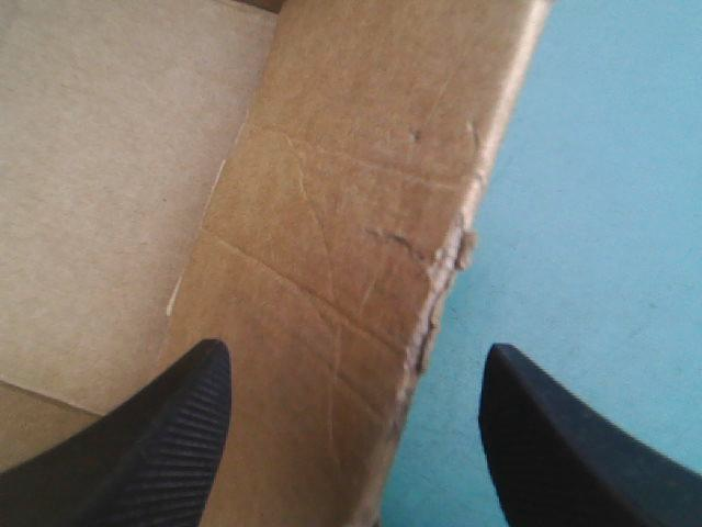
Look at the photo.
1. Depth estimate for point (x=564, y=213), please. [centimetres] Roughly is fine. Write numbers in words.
Twenty-two centimetres
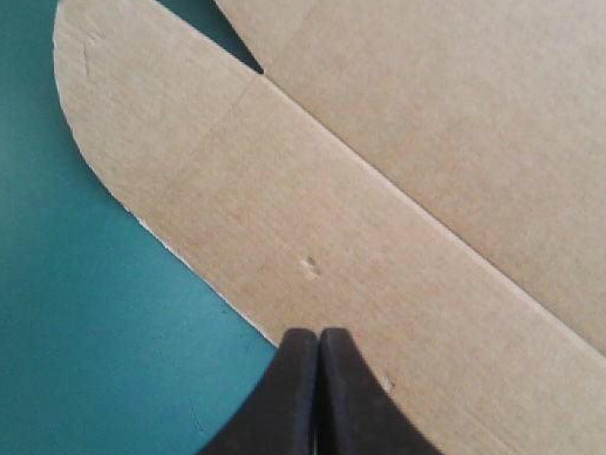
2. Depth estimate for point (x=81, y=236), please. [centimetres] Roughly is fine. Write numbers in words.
Thirty centimetres
